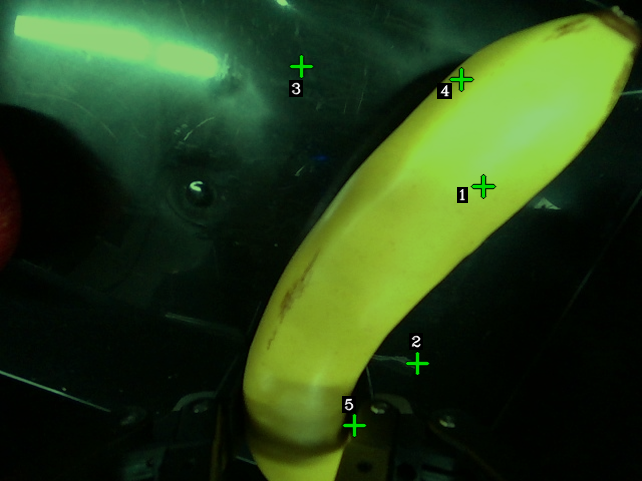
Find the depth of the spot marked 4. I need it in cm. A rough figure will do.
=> 10
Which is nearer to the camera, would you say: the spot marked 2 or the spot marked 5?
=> spot marked 5
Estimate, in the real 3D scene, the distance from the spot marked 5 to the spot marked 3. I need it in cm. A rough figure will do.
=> 11
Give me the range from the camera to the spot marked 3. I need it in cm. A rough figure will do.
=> 13
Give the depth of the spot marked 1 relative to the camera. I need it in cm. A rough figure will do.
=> 10
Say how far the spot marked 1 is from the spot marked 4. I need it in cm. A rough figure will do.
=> 3
